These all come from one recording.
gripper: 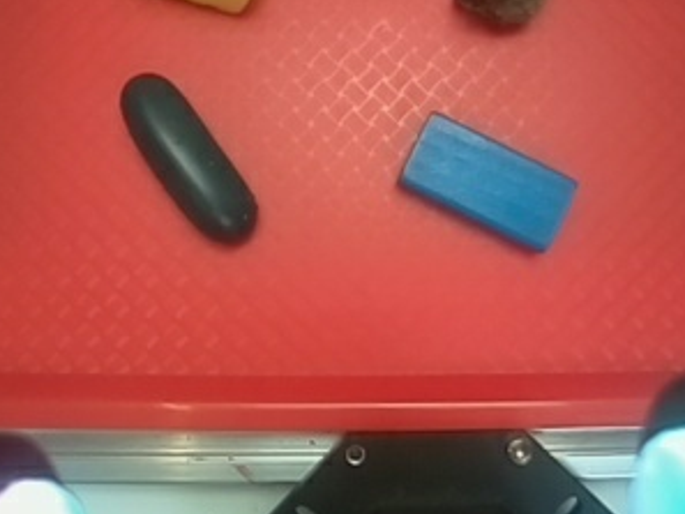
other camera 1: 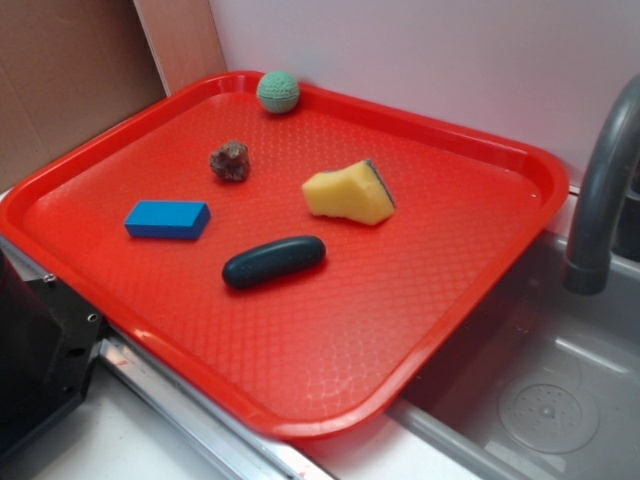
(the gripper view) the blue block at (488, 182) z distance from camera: 0.270 meters
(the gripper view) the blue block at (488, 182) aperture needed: 0.029 meters
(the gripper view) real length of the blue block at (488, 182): 0.060 meters
